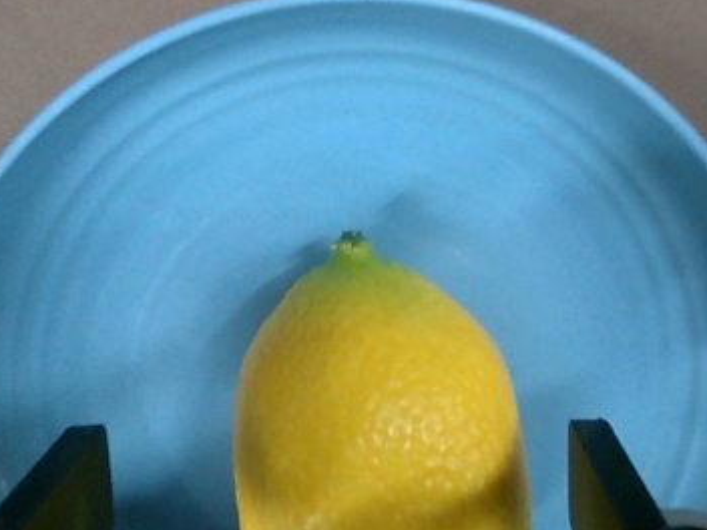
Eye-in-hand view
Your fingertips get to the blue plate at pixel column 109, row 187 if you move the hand 5.0 centimetres left, 5.1 centimetres up and 1.1 centimetres forward.
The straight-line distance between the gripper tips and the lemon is 3.0 centimetres.
